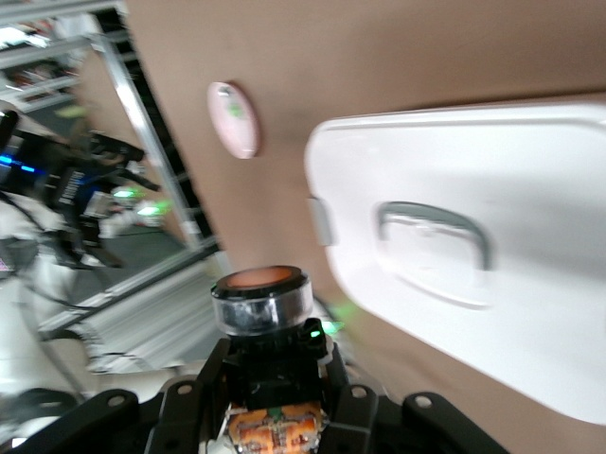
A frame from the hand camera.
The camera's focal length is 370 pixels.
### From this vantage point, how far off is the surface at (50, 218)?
39.2 centimeters

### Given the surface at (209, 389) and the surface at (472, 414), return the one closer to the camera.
The surface at (209, 389)

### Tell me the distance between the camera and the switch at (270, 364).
12.3 centimeters

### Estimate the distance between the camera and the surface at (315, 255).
87.3 centimeters

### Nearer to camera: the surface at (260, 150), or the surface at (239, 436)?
The surface at (239, 436)

